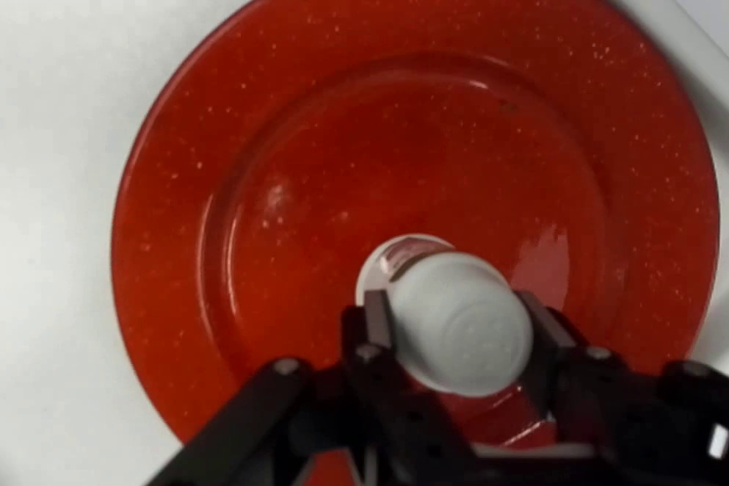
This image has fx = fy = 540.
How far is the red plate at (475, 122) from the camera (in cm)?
21.8
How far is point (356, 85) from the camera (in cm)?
21.9
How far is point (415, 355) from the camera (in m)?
0.145
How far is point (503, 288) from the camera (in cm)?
14.3
